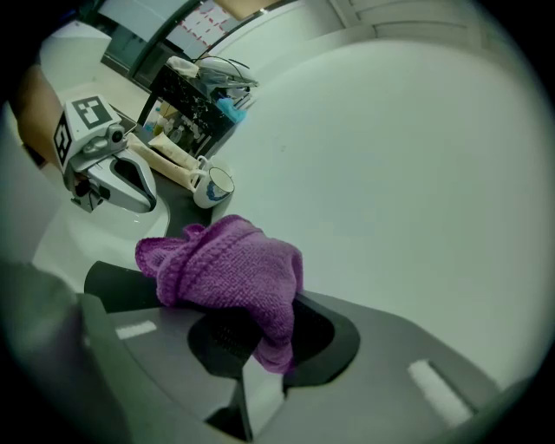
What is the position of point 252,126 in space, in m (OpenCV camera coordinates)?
(-0.113, -0.414, 0.488)

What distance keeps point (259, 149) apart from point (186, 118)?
22.92 inches

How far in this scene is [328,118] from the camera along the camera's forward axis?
0.756ft

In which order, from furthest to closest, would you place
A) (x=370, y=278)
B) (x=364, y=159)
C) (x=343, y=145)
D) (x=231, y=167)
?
(x=231, y=167) → (x=343, y=145) → (x=364, y=159) → (x=370, y=278)

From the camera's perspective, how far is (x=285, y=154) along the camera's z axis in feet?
0.842

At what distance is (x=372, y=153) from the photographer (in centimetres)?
14.7

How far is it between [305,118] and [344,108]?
0.100 m

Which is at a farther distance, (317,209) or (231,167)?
(231,167)

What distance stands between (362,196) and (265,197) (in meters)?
0.157

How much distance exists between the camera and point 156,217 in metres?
0.226

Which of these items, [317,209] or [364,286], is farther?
[317,209]

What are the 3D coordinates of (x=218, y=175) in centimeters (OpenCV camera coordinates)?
(-14.7, -11.3, 29.5)

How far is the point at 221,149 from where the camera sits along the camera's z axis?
0.598m

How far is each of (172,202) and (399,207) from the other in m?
0.400

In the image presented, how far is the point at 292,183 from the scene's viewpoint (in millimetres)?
211

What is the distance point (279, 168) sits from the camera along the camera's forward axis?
0.248 metres

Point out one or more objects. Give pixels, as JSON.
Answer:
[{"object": "cloth", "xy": [227, 265]}]

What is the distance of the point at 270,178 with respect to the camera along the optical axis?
252 millimetres
